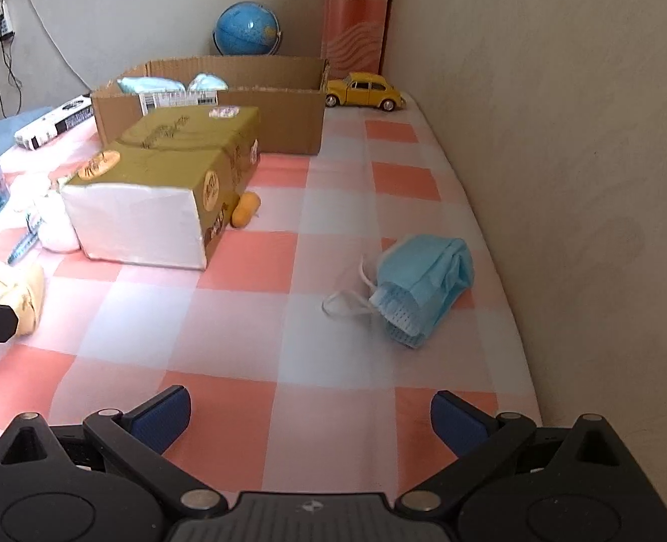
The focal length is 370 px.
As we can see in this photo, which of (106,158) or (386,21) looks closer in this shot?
(106,158)

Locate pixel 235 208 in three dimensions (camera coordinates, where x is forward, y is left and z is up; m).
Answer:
(0.257, 0.069, 0.045)

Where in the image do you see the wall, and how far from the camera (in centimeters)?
(576,161), 16.8 centimeters

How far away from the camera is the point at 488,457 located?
6.7 centimetres

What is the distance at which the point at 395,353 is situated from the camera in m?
0.187

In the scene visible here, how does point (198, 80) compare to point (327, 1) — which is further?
point (327, 1)

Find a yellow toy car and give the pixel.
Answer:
(365, 91)

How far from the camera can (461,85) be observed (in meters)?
0.340

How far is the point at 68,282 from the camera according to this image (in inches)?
7.97

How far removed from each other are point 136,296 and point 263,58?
1.054ft

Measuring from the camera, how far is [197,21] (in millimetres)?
1041

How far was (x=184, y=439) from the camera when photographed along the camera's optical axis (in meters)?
0.141

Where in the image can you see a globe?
[247,31]

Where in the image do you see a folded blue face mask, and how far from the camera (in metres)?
(421, 287), 0.175 metres

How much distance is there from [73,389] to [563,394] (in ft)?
0.834

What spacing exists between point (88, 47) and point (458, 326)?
1.596 meters

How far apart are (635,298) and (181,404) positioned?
187mm

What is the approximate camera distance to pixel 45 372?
0.153 meters

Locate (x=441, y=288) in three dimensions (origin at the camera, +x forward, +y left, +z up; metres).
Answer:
(0.189, -0.056, -0.008)

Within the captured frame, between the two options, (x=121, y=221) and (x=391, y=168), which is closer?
(x=121, y=221)

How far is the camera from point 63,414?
138mm
